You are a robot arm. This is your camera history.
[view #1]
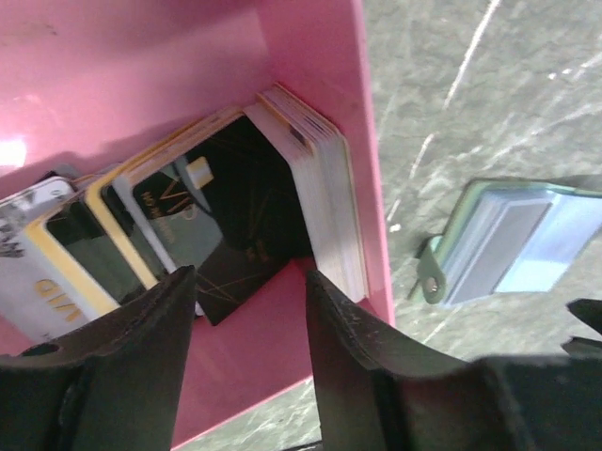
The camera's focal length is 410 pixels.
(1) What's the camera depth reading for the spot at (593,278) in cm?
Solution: It's about 45.4 cm away.
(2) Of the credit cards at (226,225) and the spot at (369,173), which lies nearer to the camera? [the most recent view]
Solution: The spot at (369,173), by the look of it.
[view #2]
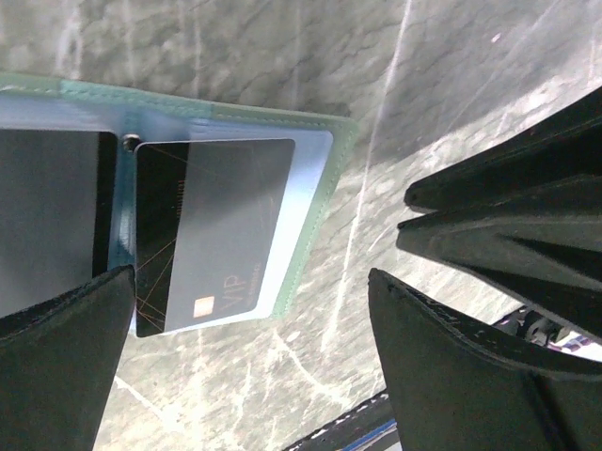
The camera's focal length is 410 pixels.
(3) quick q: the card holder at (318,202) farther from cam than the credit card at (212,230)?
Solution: yes
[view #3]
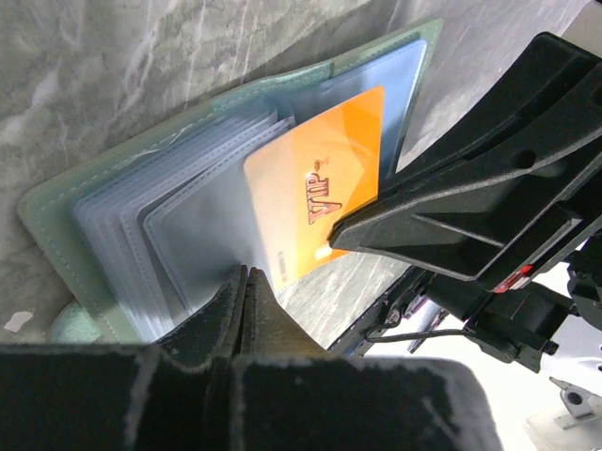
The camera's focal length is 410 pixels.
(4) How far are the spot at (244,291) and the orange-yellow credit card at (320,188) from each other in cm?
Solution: About 5.7 cm.
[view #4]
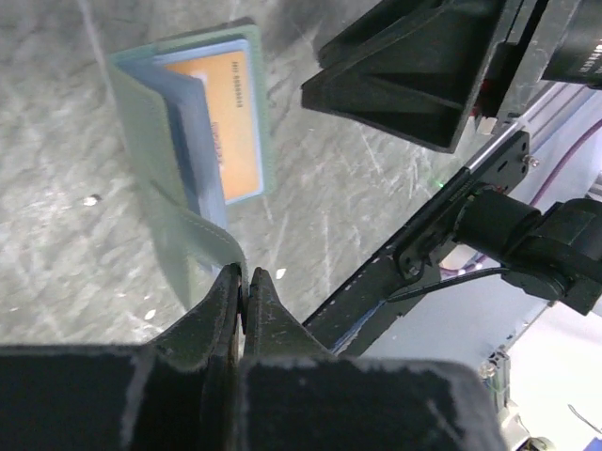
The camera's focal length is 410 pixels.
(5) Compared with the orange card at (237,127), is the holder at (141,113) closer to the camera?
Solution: yes
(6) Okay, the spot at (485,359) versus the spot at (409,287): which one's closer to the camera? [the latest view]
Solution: I'd say the spot at (409,287).
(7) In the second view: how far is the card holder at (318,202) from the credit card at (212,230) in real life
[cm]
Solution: I'd say 5.0 cm.
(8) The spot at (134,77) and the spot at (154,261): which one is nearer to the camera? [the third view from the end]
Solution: It's the spot at (134,77).
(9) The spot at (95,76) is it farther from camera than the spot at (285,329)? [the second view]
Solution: no
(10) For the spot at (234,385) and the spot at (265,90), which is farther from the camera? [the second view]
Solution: The spot at (234,385) is further away.
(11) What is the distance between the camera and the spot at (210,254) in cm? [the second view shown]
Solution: The camera is 15.6 cm from the spot at (210,254).
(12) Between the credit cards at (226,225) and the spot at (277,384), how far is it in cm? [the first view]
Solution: Just about 7.1 cm.
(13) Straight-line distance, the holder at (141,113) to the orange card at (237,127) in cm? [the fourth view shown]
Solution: roughly 7.8 cm
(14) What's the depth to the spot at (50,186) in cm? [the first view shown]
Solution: 13.7 cm from the camera.
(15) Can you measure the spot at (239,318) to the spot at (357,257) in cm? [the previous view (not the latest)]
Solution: My estimate is 21.2 cm.
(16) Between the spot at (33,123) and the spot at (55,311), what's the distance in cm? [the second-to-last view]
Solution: ~6.0 cm
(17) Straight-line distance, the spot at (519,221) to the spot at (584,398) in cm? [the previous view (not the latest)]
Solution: I get 84.2 cm.
